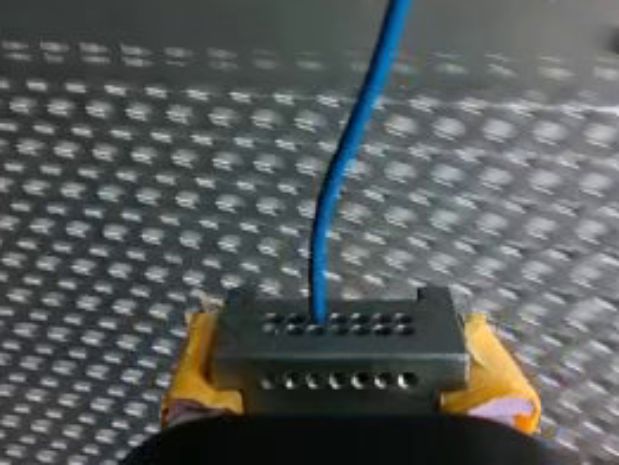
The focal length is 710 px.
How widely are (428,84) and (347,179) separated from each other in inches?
2.12

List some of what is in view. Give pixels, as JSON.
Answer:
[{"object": "blue cable", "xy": [359, 122]}]

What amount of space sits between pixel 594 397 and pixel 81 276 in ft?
0.837

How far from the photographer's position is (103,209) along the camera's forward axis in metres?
0.353

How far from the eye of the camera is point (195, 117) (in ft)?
1.068

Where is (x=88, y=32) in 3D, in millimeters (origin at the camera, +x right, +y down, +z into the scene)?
(-99, -90, 325)

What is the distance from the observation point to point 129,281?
36.3 cm

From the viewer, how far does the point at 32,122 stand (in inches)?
13.65

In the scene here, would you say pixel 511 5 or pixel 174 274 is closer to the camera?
pixel 511 5

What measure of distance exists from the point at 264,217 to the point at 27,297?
14.4 centimetres

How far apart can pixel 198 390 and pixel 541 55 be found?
8.68 inches

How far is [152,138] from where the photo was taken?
0.334m

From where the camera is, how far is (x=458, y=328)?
0.118m

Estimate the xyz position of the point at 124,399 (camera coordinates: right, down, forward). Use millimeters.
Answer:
(-100, 90, 389)

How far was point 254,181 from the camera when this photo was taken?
0.329 m

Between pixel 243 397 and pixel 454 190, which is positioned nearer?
pixel 243 397

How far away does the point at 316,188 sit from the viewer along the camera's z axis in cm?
32.2
